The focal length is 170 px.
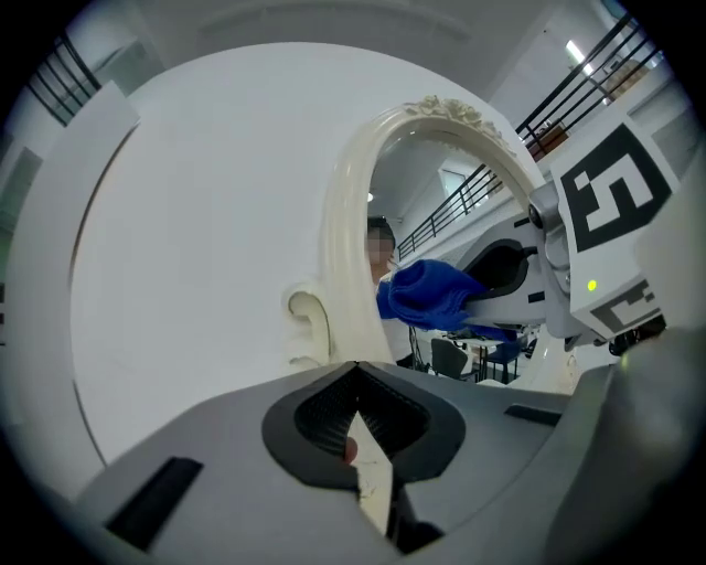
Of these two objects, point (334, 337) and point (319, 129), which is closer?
point (334, 337)

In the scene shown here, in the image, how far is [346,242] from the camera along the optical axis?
0.164 metres

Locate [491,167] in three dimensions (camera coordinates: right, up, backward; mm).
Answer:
(339, 282, -294)

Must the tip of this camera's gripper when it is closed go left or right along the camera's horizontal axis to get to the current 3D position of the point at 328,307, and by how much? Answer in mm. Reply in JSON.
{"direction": "left", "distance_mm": 33}

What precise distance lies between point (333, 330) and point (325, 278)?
5.0cm

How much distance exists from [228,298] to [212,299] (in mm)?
22

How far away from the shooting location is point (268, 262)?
0.505 ft

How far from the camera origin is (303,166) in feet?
0.569

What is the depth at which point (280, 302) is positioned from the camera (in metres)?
0.150

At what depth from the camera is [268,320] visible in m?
0.147

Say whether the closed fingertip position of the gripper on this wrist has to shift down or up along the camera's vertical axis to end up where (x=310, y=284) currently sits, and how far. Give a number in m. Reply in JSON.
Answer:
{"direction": "up", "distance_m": 0.050}

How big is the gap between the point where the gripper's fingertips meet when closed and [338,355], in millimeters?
49

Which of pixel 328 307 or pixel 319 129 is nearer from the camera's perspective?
pixel 328 307

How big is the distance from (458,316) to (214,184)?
31.2cm

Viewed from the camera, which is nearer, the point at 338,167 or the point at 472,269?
the point at 472,269

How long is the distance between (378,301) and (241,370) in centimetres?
15.8

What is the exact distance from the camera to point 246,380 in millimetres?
136

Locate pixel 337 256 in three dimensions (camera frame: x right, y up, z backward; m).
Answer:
(-0.017, 0.024, -0.161)

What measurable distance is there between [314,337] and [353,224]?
11.8cm

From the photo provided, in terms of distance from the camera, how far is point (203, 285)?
14.3 cm

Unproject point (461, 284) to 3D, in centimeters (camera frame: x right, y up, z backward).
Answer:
(9.7, -0.3, -13.6)

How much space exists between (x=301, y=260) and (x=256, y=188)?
0.357 ft

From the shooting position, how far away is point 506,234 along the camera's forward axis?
11.0cm

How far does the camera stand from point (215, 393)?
0.128 metres

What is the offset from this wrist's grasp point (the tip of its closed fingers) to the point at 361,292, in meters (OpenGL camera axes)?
(-0.002, 0.042, -0.048)
